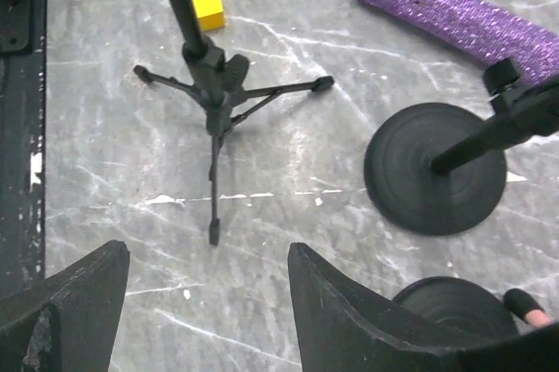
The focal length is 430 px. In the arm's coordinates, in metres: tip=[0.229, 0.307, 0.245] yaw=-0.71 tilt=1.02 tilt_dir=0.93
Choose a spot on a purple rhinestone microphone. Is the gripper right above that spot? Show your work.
Purple rhinestone microphone: at (456, 17)
Where the gripper would land: (244, 258)
Error right in the picture ≈ 0.180 m
Error up in the picture ≈ 0.197 m
Picture right, in the arm's axes = (cos(yaw), sin(yaw)) = (cos(-0.71), sin(-0.71)) = (0.758, -0.652)
Picture up, in the arm's axes = (-sin(yaw), cos(yaw)) = (0.652, 0.758)
Move = error right × picture right + error up × picture up = 0.180 × (0.758, -0.652) + 0.197 × (0.652, 0.758) = (0.265, 0.032) m
Target = tip + move = (0.229, 0.307) + (0.265, 0.032) = (0.494, 0.339) m
Length of the move = √(0.265² + 0.032²) = 0.267 m
Lined up (within 0.02 m)? 0.267 ≥ 0.02, so no
